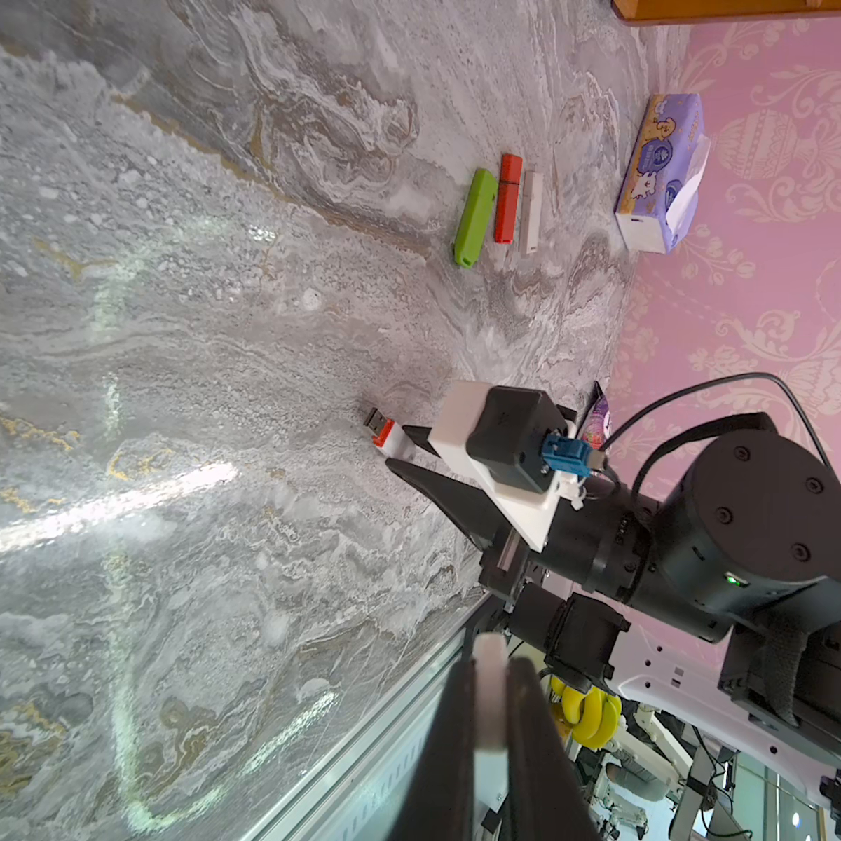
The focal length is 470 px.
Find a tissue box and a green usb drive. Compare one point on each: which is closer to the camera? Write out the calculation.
Tissue box: at (659, 197), depth: about 51.8 cm
Green usb drive: at (476, 217), depth: about 30.7 cm
Depths: 30.7 < 51.8
Closer: green usb drive
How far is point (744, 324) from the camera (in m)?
0.689
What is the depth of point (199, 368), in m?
0.189
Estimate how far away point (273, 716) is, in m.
0.284
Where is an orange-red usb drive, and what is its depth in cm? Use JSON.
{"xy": [509, 176], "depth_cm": 32.8}
